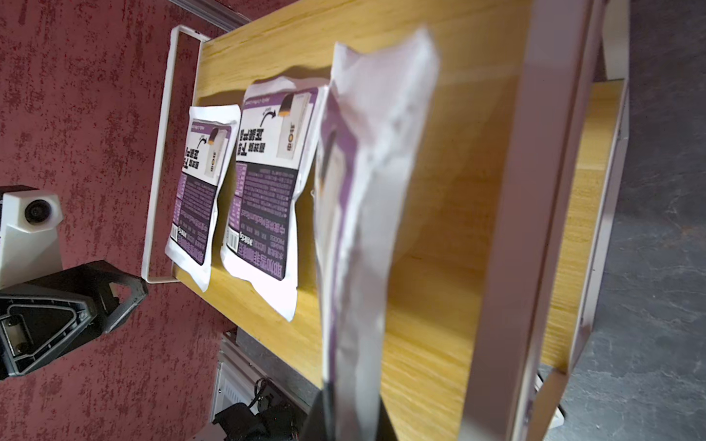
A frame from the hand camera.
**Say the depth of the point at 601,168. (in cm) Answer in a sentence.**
It's roughly 24 centimetres from the lens.

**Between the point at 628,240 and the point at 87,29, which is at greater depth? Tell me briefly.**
Farther: the point at 87,29

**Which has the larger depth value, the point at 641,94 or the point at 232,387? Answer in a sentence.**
The point at 232,387 is the more distant one.

